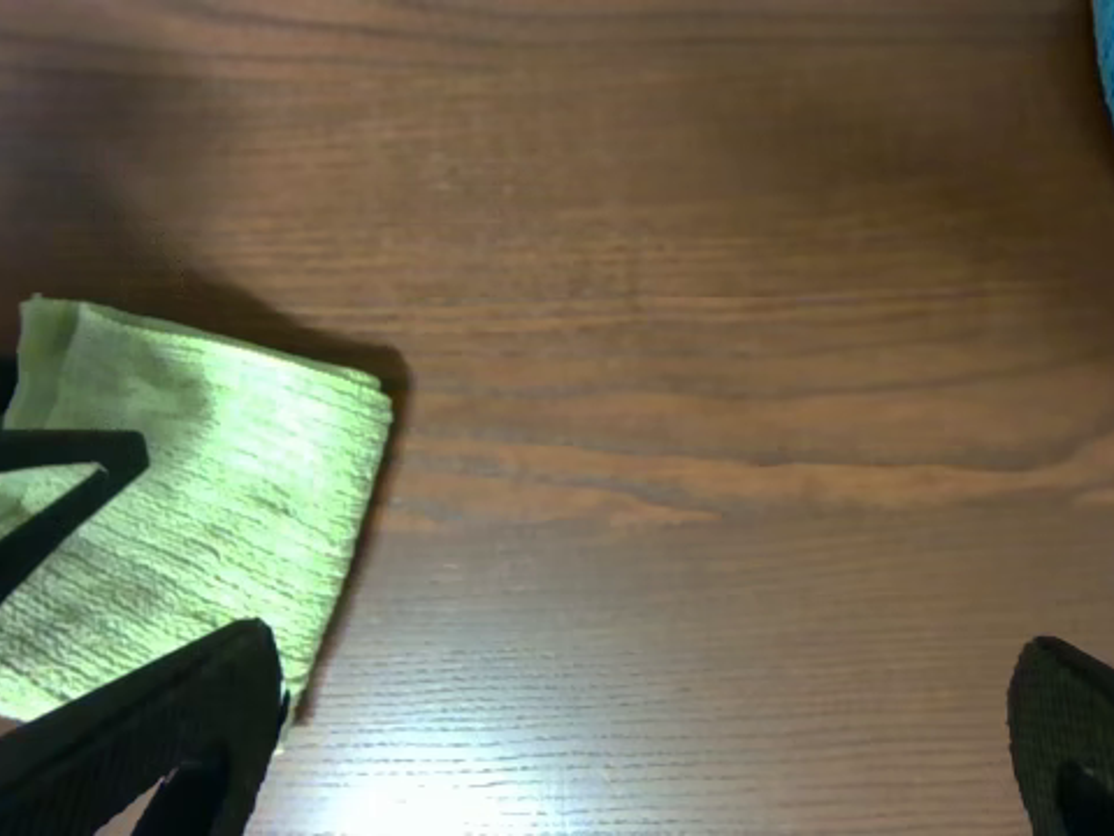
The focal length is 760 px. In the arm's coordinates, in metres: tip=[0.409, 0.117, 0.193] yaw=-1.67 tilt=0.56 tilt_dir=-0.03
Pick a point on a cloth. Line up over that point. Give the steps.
Cloth: at (216, 544)
Where the gripper would land: (662, 572)
Error right in the image ~ -0.162 m
Error up in the image ~ 0.010 m
Image right, in the arm's axes = (cos(yaw), sin(yaw)) = (cos(-1.67), sin(-1.67)) = (-0.099, -0.995)
Image up, in the arm's axes = (-sin(yaw), cos(yaw)) = (0.995, -0.099)
Move = error right * image right + error up * image up = -0.162 * (-0.099, -0.995) + 0.010 * (0.995, -0.099) = (0.026, 0.160) m
New position = tip + move = (0.409, 0.117) + (0.026, 0.160) = (0.435, 0.277) m
Length of the move = sqrt(0.026**2 + 0.160**2) = 0.162 m
Lined up to begin with (within 0.02 m)? 0.162 >= 0.02, so no
